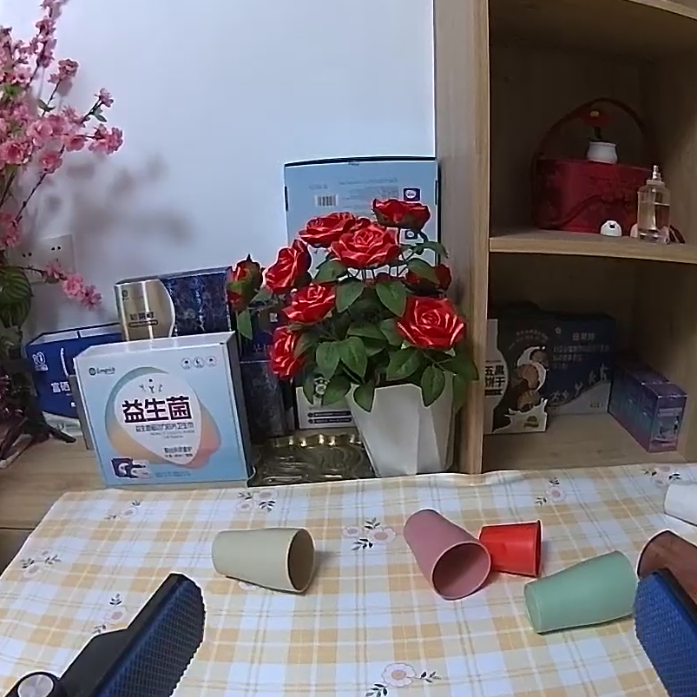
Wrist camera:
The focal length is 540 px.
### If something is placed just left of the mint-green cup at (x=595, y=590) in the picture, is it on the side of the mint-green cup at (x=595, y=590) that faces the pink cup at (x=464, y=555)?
Yes.

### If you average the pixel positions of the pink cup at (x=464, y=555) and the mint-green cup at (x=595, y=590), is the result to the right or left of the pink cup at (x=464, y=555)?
Right.

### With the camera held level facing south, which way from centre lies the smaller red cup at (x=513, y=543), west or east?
West.

